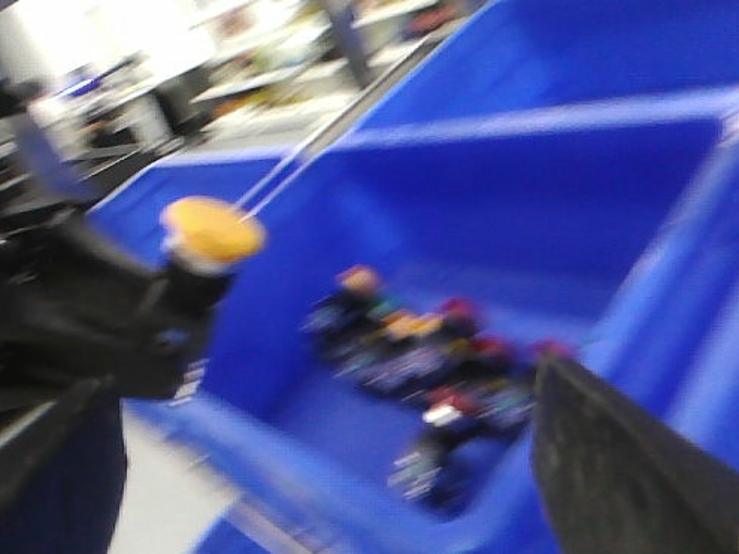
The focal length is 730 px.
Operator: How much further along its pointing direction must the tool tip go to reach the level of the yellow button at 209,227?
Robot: 156 mm
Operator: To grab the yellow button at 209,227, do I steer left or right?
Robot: left
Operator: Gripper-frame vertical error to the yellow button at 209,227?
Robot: 27 mm down
